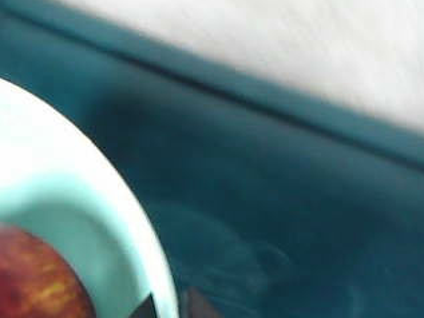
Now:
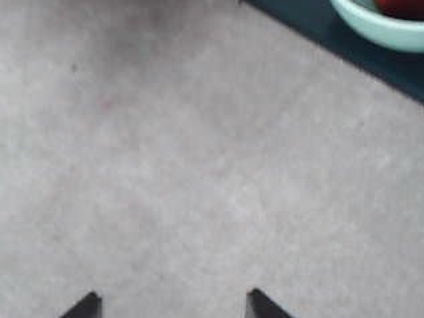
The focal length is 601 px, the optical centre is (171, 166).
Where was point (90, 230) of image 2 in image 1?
out of view
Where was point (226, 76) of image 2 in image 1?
out of view
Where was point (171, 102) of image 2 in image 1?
out of view
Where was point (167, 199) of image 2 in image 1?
out of view
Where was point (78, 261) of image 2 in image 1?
out of view
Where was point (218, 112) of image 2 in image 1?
out of view
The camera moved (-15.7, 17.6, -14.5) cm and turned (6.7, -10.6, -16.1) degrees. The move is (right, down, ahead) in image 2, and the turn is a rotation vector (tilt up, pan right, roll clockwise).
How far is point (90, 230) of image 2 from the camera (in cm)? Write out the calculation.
Same point in image 1: out of view, so can't triangulate
Depth: about 36.7 cm
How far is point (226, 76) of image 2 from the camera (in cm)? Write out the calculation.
Same point in image 1: out of view, so can't triangulate
Depth: about 38.3 cm
